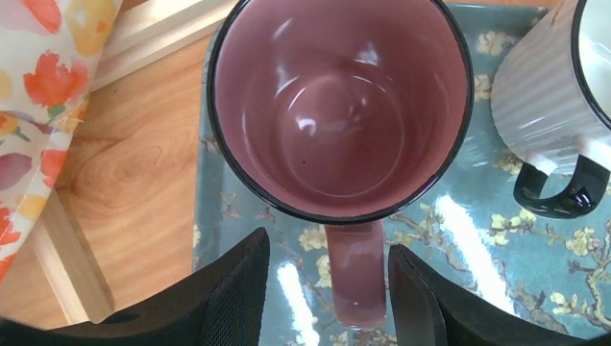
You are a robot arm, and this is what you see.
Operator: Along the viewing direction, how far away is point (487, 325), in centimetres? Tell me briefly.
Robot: Point (487, 325) lies at roughly 7.1 cm from the camera.
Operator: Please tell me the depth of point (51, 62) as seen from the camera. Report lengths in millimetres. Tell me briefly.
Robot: The range from the camera to point (51, 62) is 180 mm.
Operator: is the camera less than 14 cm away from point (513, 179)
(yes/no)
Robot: No
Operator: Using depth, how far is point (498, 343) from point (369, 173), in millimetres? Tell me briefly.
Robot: Between point (498, 343) and point (369, 173), the distance is 89 mm.
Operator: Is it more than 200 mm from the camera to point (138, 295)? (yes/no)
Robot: Yes
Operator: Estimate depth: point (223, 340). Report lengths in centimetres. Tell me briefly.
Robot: Point (223, 340) is at a depth of 8.8 cm.
